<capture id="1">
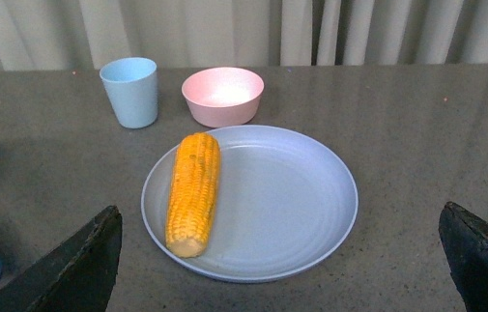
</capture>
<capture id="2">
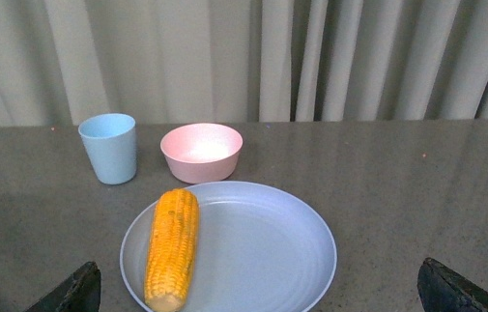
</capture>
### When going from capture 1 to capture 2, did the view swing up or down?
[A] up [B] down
[A] up

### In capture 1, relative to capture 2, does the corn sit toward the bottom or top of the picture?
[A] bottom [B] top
[B] top

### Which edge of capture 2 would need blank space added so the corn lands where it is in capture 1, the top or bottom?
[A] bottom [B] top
[A] bottom

